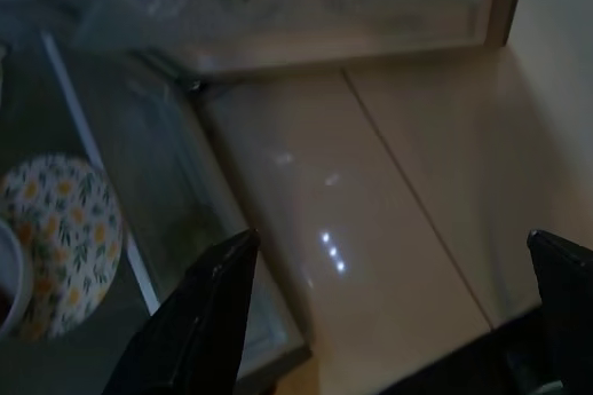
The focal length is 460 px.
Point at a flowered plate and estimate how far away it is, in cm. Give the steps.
Pixel: (60, 205)
Opposite edges: (53, 155), (76, 325)
Apparent size = sqrt((76 - 53)**2 + (325 - 155)**2) = 172 px
Physical size ~ 18.0 cm
Depth = focal length * physical size / apparent size = 460 * 18.0 / 172 = 48.1 cm
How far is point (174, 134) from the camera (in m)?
0.701
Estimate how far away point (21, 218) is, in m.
0.483
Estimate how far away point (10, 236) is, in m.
0.444
